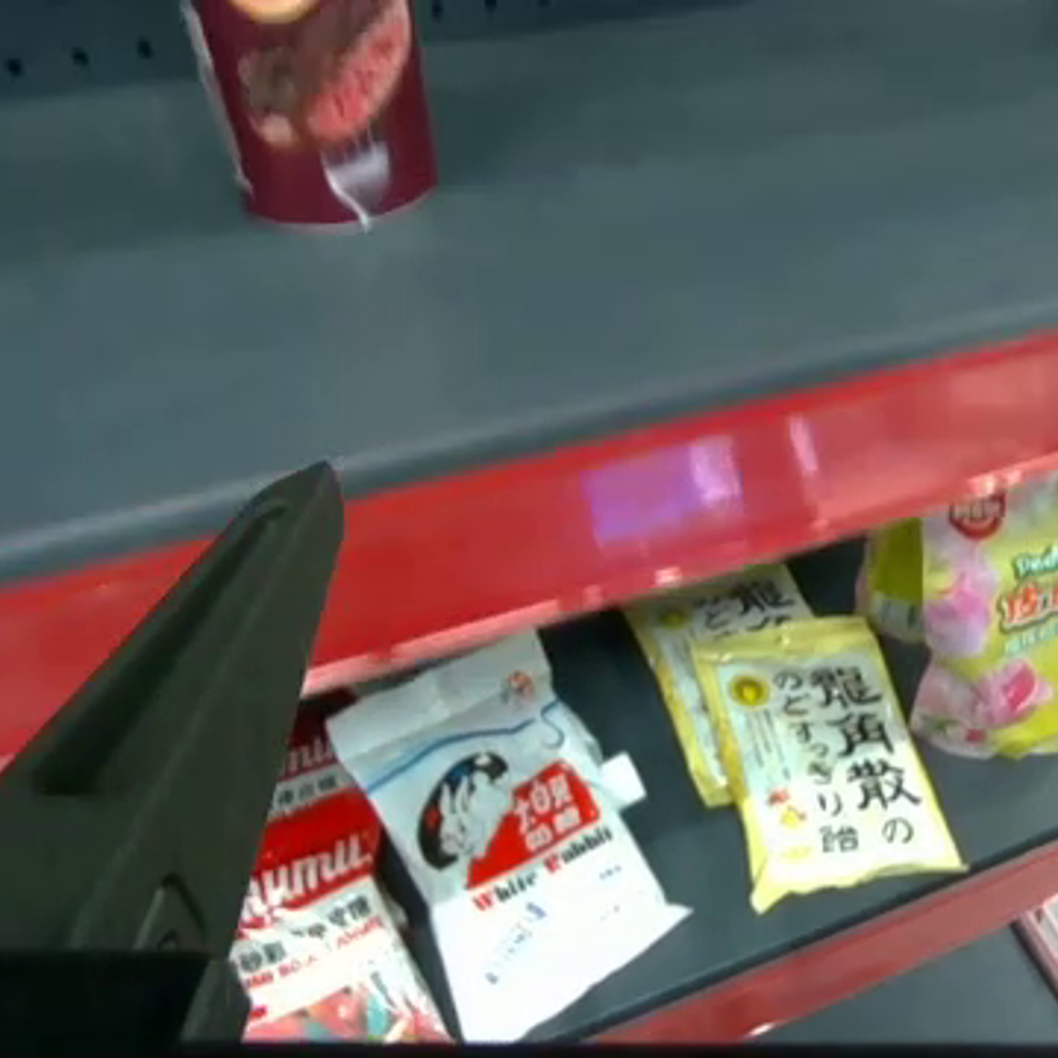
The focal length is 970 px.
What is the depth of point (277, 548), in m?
0.106
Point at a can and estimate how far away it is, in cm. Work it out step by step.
Pixel: (307, 60)
Edges: (221, 113), (427, 113)
Size in the image = 427 - 221 = 206 px
Actual size ≈ 6.2 cm
Distance = focal length · actual size / size in the image = 970 · 6.2 / 206 = 29.2 cm
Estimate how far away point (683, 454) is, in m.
0.240
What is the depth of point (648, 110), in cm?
38.1
